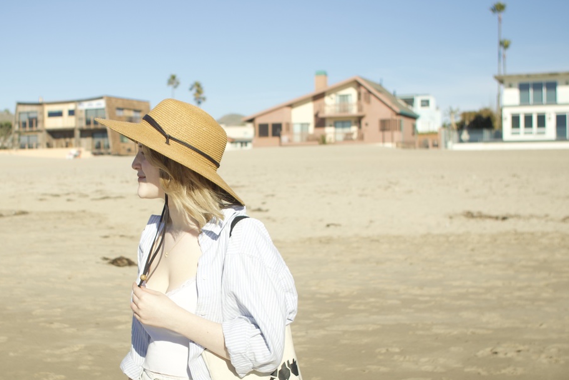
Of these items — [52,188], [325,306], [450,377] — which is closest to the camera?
[450,377]

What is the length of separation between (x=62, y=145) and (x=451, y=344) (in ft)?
206

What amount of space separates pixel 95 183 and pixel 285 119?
3536 centimetres

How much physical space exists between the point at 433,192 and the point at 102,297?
12.1 m

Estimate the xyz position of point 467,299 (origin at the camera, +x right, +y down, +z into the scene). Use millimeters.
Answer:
(1947, 1171, 7074)

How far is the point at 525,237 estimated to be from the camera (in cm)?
1125

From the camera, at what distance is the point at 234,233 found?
5.80 ft

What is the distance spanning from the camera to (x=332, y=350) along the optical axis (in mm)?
5222

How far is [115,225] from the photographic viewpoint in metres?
12.3

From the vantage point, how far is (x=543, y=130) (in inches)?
1927

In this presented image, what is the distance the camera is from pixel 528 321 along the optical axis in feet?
20.3

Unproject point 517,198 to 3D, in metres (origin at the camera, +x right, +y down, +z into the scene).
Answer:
(5.59, 0.19, 16.04)

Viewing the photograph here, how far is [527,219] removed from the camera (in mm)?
13310

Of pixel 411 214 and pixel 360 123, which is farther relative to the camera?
pixel 360 123

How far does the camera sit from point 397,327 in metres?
5.90

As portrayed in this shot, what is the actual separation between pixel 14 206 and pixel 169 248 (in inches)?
580

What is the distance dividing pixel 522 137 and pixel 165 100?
4993 cm

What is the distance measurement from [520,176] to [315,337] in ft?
53.7

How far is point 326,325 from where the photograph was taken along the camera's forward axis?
5.91 meters

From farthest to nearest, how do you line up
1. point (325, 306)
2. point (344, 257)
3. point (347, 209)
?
point (347, 209)
point (344, 257)
point (325, 306)

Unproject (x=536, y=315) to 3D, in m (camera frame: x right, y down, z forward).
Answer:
(2.40, 1.20, 6.42)

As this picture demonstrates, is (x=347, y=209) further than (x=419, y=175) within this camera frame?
No
